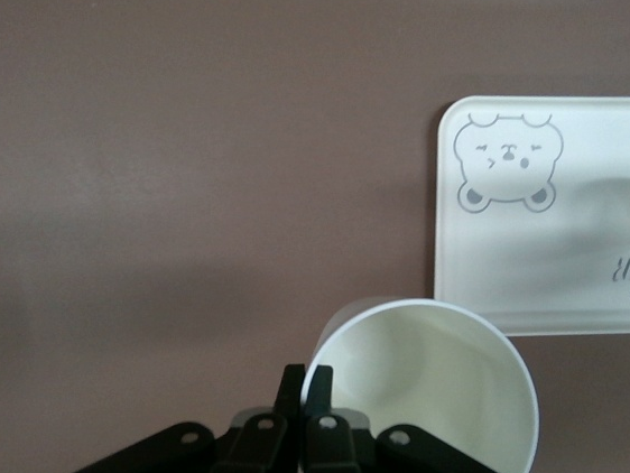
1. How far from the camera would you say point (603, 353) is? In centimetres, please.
~41.5 centimetres
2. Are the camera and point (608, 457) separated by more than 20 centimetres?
yes
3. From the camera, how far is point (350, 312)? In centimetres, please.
~17.2 centimetres
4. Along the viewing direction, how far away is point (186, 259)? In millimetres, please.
~406 millimetres
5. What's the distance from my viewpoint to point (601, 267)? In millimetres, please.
~403 millimetres
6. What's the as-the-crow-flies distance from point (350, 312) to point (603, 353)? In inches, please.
~14.8 inches
